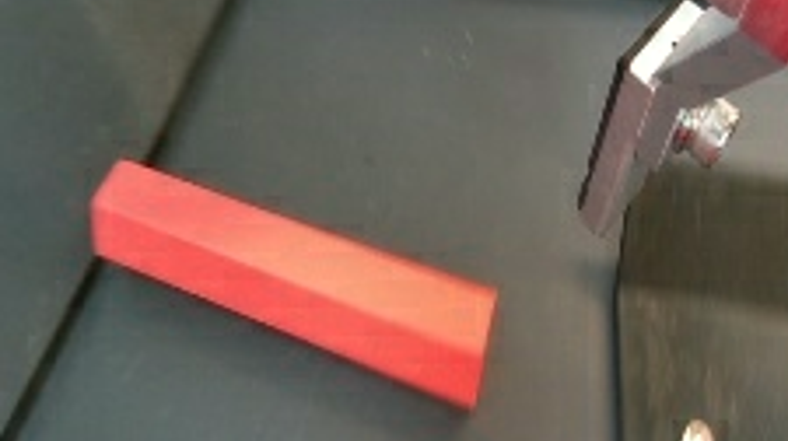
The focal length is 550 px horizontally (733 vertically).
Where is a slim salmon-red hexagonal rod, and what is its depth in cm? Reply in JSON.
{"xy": [422, 327], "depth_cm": 17.9}
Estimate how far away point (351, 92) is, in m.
0.270
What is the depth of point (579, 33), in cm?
29.2
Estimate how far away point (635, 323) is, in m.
0.205
